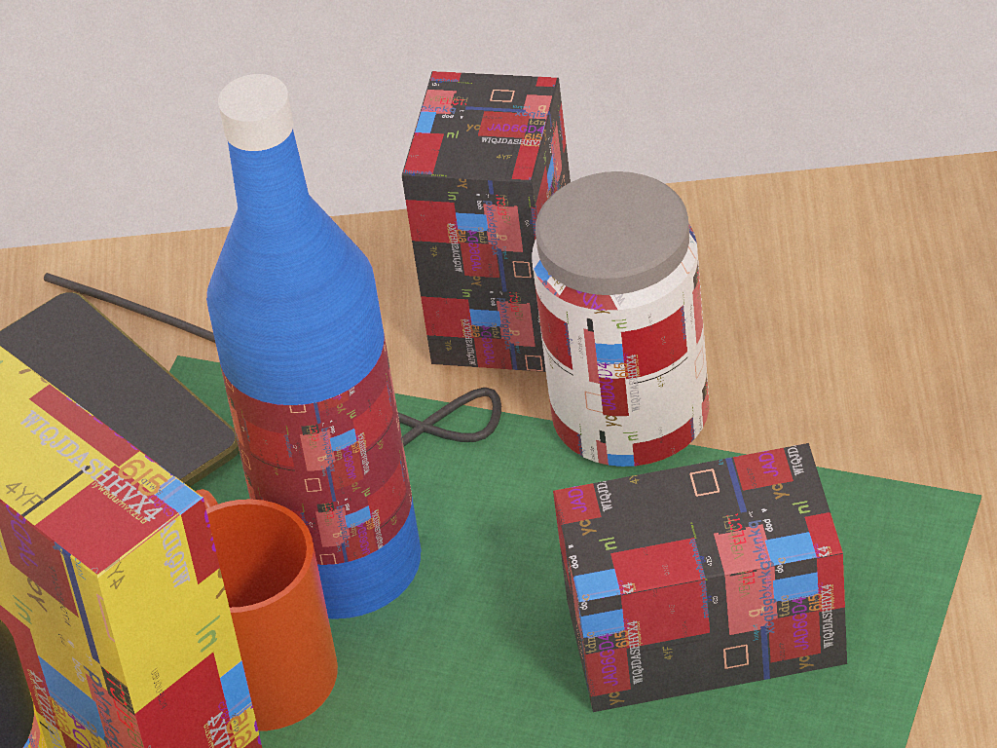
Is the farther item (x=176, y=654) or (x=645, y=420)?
(x=645, y=420)

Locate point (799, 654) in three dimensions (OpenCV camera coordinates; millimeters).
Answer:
(139, 129, 1625)

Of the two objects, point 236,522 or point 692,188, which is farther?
point 692,188

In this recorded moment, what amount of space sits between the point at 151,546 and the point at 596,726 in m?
0.270

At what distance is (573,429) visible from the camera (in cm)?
172.4

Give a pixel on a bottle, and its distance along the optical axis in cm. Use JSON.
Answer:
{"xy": [309, 362], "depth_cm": 155.9}

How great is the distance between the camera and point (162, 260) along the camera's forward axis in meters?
1.870

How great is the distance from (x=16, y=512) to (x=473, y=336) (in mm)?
369

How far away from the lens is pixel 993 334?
1.774m

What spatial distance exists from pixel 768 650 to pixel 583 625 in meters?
0.093

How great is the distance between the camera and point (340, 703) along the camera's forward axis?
1.650 meters

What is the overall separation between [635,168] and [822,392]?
44.73 inches

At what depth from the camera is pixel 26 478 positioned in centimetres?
148.1

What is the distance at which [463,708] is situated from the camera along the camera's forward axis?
1641mm

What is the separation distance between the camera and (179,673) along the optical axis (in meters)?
1.513

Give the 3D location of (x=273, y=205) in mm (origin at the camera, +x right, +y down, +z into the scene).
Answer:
(-97, -73, 1520)

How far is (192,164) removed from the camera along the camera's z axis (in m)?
2.936

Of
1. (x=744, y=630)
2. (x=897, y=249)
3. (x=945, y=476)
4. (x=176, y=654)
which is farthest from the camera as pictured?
(x=897, y=249)
